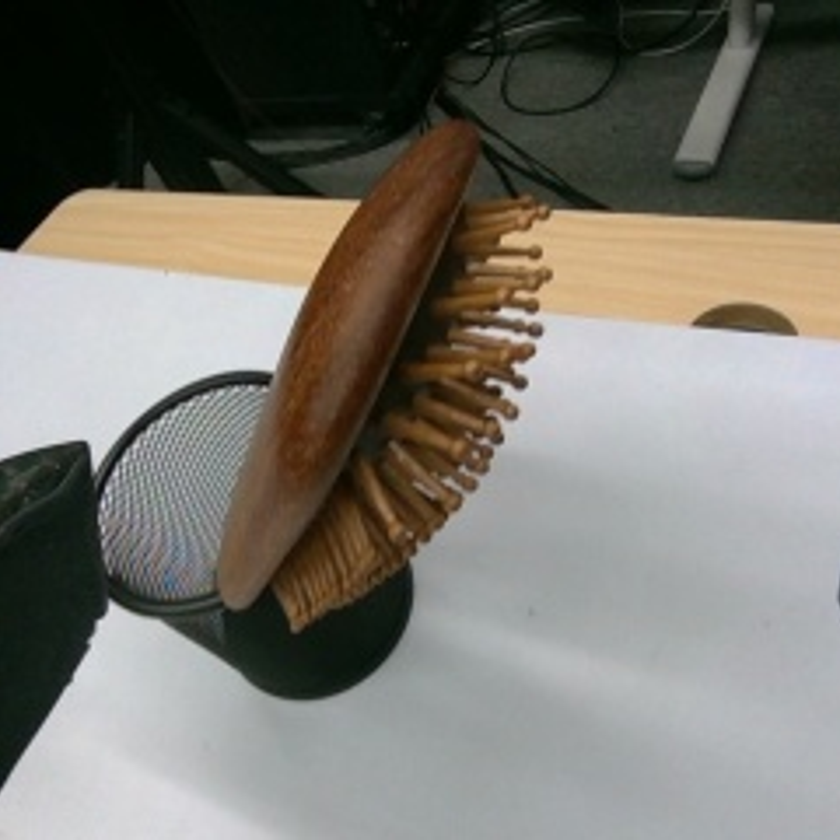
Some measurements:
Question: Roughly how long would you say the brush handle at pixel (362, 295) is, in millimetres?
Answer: The real-world length of the brush handle at pixel (362, 295) comes to approximately 107 mm.

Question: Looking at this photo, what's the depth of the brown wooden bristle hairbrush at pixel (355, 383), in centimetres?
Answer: The depth of the brown wooden bristle hairbrush at pixel (355, 383) is 11.5 cm.

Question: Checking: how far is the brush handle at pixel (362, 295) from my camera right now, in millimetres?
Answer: Along the camera's viewing axis, the brush handle at pixel (362, 295) is 114 mm out.

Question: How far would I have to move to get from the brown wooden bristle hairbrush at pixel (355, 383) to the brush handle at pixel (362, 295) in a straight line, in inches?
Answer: The distance of the brown wooden bristle hairbrush at pixel (355, 383) from the brush handle at pixel (362, 295) is about 0.5 in.

